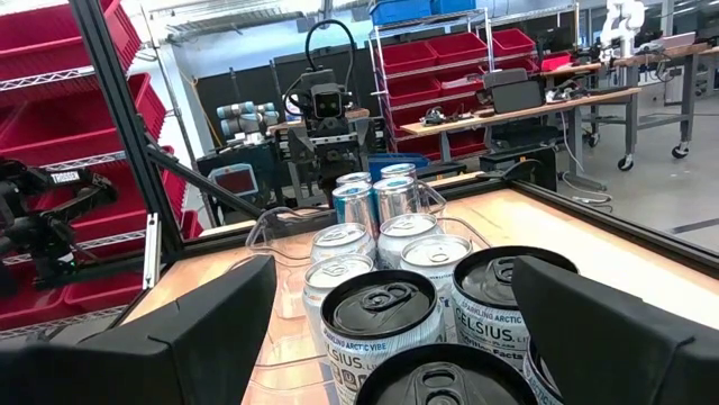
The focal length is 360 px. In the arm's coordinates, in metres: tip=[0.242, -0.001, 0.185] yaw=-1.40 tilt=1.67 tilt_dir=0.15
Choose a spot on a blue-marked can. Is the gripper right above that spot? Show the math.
Blue-marked can: at (353, 201)
Going straight down, the gripper lands at: (421, 388)
Offset right in the picture ≈ -0.035 m
Offset up in the picture ≈ 0.346 m
Picture right, in the arm's axes = (cos(yaw), sin(yaw)) = (cos(-1.40), sin(-1.40)) = (0.170, -0.985)
Picture up, in the arm's axes = (-sin(yaw), cos(yaw)) = (0.985, 0.170)
Move = offset right · picture right + offset up · picture up = -0.035 · (0.170, -0.985) + 0.346 · (0.985, 0.170) = (0.335, 0.093) m
Goal = tip + move = (0.242, -0.001) + (0.335, 0.093) = (0.577, 0.092) m
Distance to move = √(0.335² + 0.093²) = 0.348 m
Lined up (within 0.02 m)? 0.348 ≥ 0.02, so no
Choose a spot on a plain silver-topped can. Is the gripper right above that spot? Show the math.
Plain silver-topped can: at (408, 226)
Going straight down, the gripper lands at: (421, 388)
Offset right in the picture ≈ 0.020 m (measured parallel to the ground, though from here the point appears left of the landing spot)
Offset up in the picture ≈ 0.226 m
Picture right, in the arm's axes = (cos(yaw), sin(yaw)) = (cos(-1.40), sin(-1.40)) = (0.170, -0.985)
Picture up, in the arm's axes = (-sin(yaw), cos(yaw)) = (0.985, 0.170)
Move = offset right · picture right + offset up · picture up = 0.020 · (0.170, -0.985) + 0.226 · (0.985, 0.170) = (0.226, 0.019) m
Goal = tip + move = (0.242, -0.001) + (0.226, 0.019) = (0.468, 0.018) m
Distance to move = √(0.226² + 0.019²) = 0.227 m
Lined up (within 0.02 m)? 0.227 ≥ 0.02, so no
